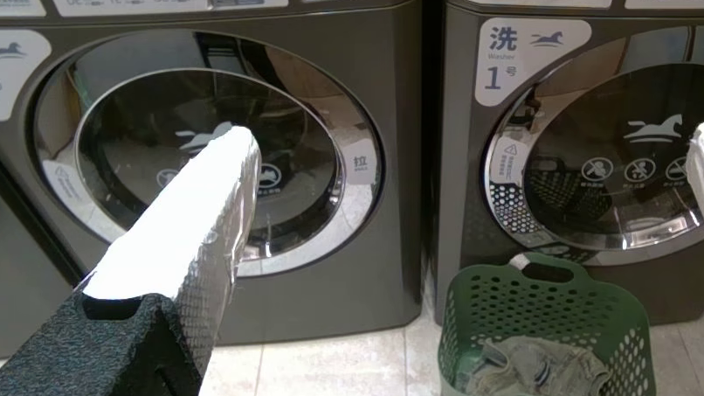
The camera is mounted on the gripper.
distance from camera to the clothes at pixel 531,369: 117.6cm.
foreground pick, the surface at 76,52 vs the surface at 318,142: The surface at 76,52.
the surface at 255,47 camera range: 77.7cm.
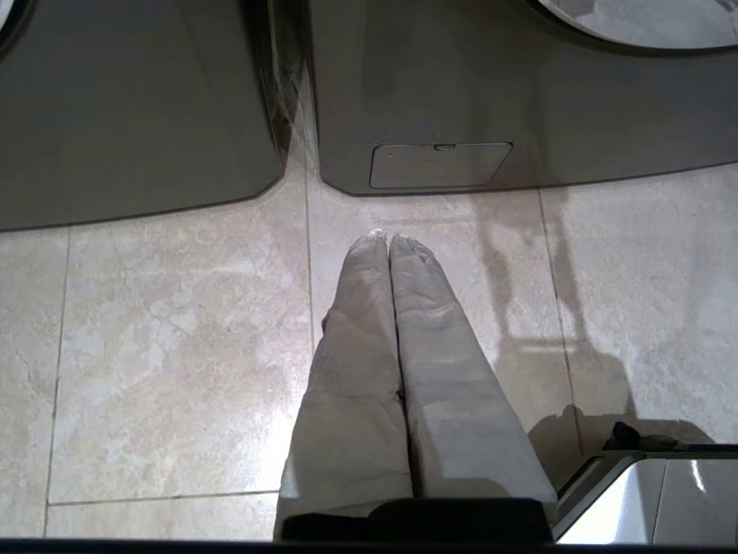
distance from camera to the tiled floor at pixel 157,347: 64.7cm.
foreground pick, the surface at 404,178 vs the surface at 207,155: The surface at 207,155.
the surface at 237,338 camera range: 65.7cm.
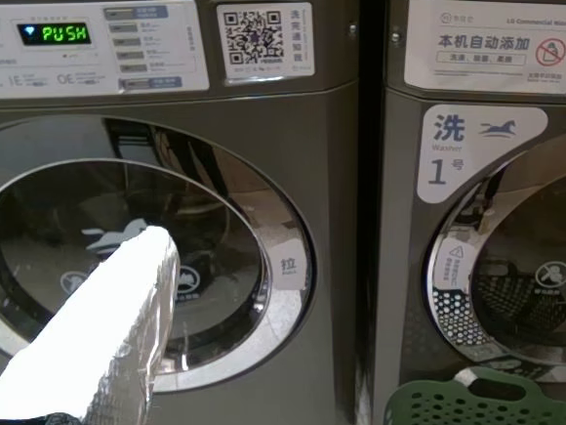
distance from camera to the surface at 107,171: 84.3cm.
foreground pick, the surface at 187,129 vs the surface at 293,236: The surface at 187,129.
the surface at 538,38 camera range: 67.2cm.
